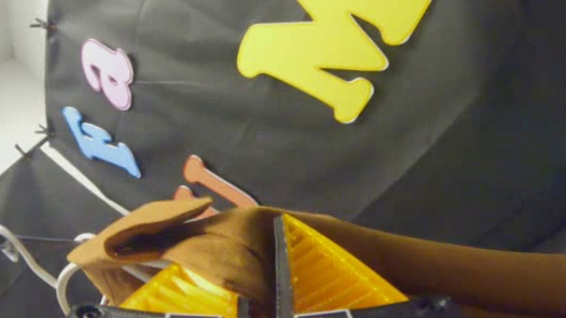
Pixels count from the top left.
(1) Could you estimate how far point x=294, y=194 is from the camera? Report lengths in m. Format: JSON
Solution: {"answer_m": 0.821}
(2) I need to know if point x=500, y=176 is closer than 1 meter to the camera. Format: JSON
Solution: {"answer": true}
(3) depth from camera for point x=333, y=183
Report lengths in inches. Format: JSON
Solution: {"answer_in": 30.3}
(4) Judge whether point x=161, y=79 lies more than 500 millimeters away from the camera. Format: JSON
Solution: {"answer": true}
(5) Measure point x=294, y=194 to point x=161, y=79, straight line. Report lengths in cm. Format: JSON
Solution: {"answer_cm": 44.7}
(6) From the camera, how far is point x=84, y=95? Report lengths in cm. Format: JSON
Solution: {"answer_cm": 92.9}
